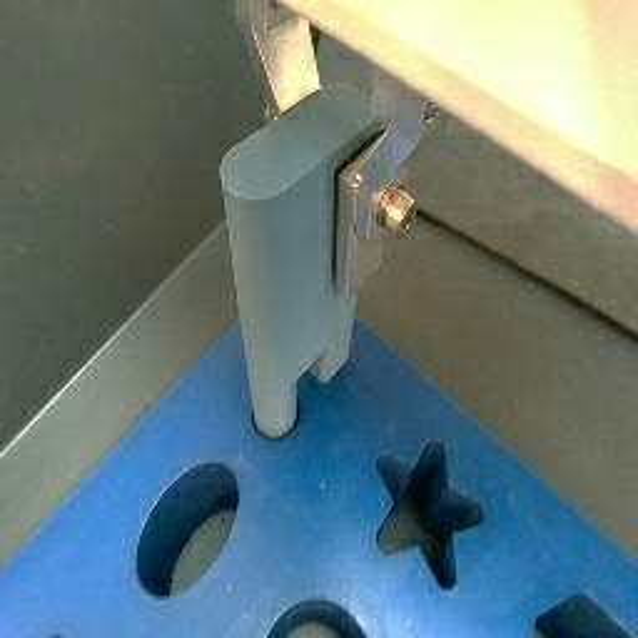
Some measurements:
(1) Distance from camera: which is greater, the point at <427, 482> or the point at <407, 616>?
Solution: point at <427, 482>
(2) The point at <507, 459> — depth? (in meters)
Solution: 0.169
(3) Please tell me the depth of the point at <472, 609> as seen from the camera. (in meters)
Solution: 0.140
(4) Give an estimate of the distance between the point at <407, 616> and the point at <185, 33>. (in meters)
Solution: 0.272
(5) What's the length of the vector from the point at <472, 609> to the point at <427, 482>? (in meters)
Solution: 0.051
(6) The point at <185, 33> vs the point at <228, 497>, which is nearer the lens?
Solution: point at <228, 497>
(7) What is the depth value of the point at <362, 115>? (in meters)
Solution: 0.123
